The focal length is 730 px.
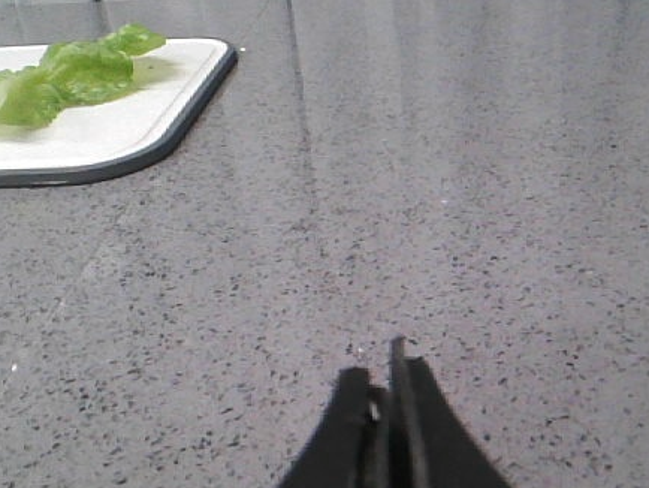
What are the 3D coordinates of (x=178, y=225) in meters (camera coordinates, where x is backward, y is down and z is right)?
(-0.331, -0.008, -0.064)

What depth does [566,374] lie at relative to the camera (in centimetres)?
22.4

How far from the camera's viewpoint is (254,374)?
0.784 feet

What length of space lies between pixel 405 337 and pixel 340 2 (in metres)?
0.51

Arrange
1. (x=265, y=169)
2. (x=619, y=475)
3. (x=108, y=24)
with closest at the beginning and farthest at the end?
(x=619, y=475), (x=265, y=169), (x=108, y=24)

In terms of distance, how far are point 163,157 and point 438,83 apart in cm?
18.2

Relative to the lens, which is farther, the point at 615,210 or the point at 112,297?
the point at 615,210

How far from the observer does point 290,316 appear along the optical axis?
26.4cm

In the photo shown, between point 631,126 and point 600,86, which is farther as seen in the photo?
point 600,86

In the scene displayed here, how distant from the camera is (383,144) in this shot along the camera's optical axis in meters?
0.39

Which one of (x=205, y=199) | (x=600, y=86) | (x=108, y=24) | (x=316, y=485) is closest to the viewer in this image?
(x=316, y=485)

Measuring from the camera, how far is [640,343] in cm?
23.2

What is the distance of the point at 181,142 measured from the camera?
41.5 centimetres

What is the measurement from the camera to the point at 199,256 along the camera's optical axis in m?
0.31

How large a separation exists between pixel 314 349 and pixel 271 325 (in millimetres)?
22

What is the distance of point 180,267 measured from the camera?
0.981ft

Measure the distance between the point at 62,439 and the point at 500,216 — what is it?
18.8 centimetres

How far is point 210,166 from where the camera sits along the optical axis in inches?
15.06

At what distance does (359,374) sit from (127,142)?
32.1 centimetres

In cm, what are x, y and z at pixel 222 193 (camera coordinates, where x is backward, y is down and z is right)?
(-35.3, -2.4, -4.9)

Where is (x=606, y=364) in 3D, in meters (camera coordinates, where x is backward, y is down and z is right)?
(-0.226, 0.037, 0.088)

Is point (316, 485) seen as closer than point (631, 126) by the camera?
Yes

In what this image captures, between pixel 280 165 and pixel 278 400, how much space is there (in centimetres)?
17.3
